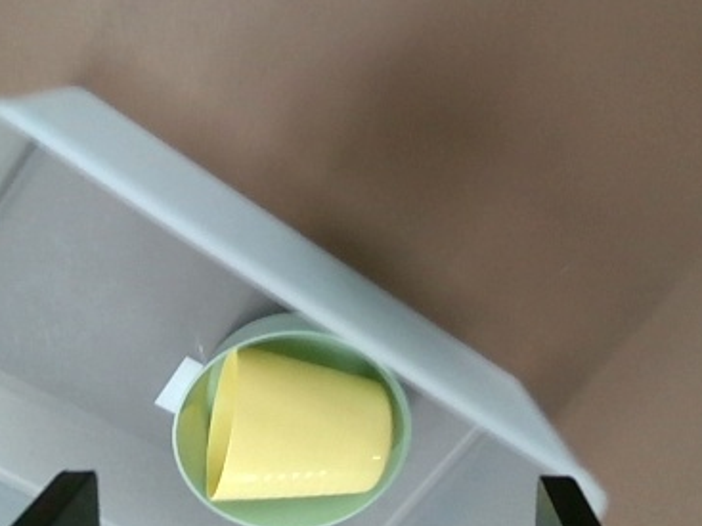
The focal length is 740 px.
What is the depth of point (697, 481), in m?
0.47
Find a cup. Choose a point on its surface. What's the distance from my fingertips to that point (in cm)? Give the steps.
Where the fingertips would meet: at (320, 487), depth ≈ 16.4 cm
Cup: at (291, 427), depth ≈ 34.3 cm
Forward = object depth − fingertip depth = 34.3 − 16.4 = 17.9 cm
Right of the fingertips ≈ -2.5 cm
Down from the fingertips ≈ 4.0 cm
Total distance = √(forward² + right² + down²) = √(17.9² + (-2.5)² + 4.0²) = 18.5 cm
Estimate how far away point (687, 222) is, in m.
0.41
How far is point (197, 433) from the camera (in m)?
0.37
